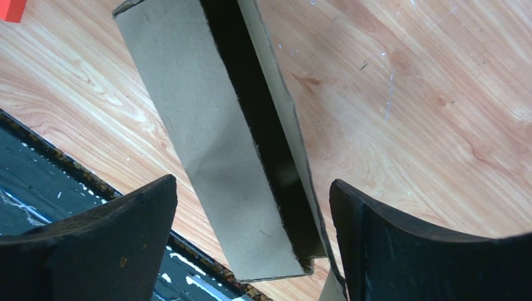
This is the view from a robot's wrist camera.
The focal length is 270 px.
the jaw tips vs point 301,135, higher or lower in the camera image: Lower.
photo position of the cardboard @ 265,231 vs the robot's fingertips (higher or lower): Lower.
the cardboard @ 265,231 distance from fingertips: 1.3 in.
